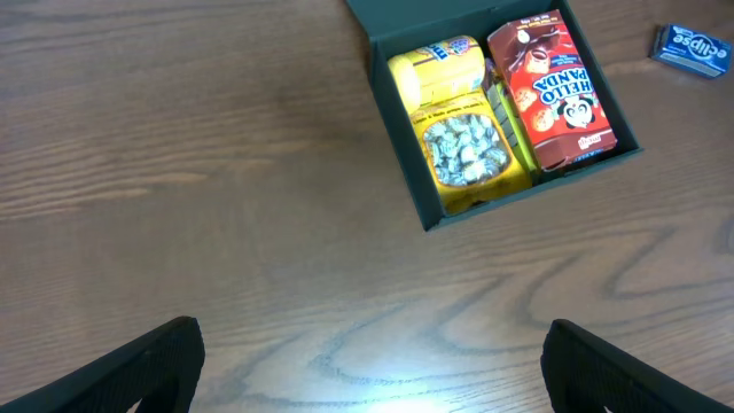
The estimated depth of pixel x=283, y=369 from the camera is 36.6 cm.
In this image, the depth of pixel x=365, y=391 is roughly 36.4 cm.
In camera coordinates, pixel x=452, y=37 has a depth of 37.6 cm.
Pixel x=442, y=350 is at a depth of 37.4 cm.
The distance between the lens and pixel x=654, y=243 is 40.1 cm.
